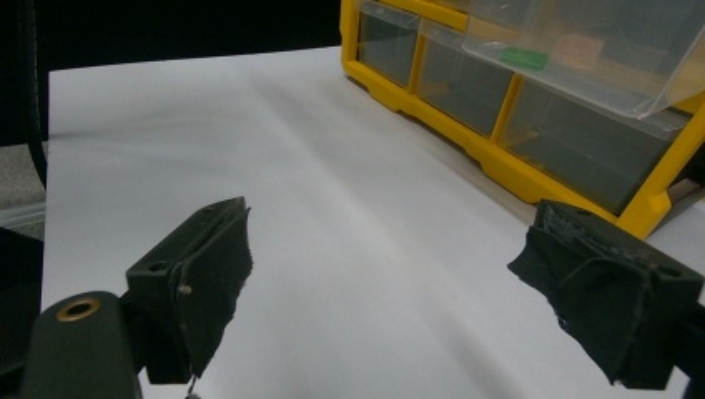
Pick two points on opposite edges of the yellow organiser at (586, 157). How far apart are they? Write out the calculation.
Real size ~ 38.4 cm
Edges: (343, 39), (687, 177)
Size in the image = sqrt((687 - 343)**2 + (177 - 39)**2) = 371 px
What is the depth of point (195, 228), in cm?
8.0
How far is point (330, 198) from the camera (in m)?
0.292
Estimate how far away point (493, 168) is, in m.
0.324
